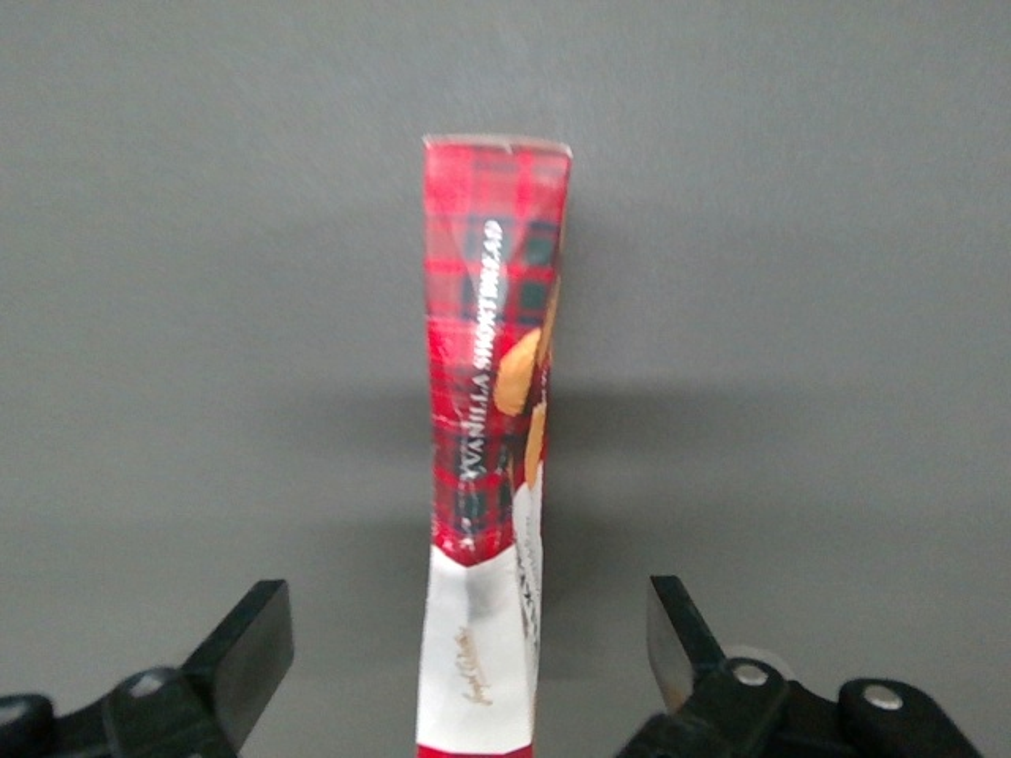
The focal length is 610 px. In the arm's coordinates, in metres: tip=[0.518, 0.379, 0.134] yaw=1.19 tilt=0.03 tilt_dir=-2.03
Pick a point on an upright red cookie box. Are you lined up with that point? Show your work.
Upright red cookie box: at (488, 395)
Spot straight below the gripper: (472, 544)
Offset right in the picture ≈ 0.006 m
Offset up in the picture ≈ 0.047 m
Picture right, in the arm's axes = (cos(yaw), sin(yaw)) = (cos(1.19), sin(1.19)) = (0.372, 0.928)
Picture up, in the arm's axes = (-sin(yaw), cos(yaw)) = (-0.928, 0.372)
Move = offset right * picture right + offset up * picture up = 0.006 * (0.372, 0.928) + 0.047 * (-0.928, 0.372) = (-0.041, 0.023) m
New position = tip + move = (0.518, 0.379) + (-0.041, 0.023) = (0.477, 0.402) m
Length of the move = sqrt((-0.041)^2 + 0.023^2) = 0.047 m
Lined up (within 0.02 m)? 0.047 >= 0.02, so no
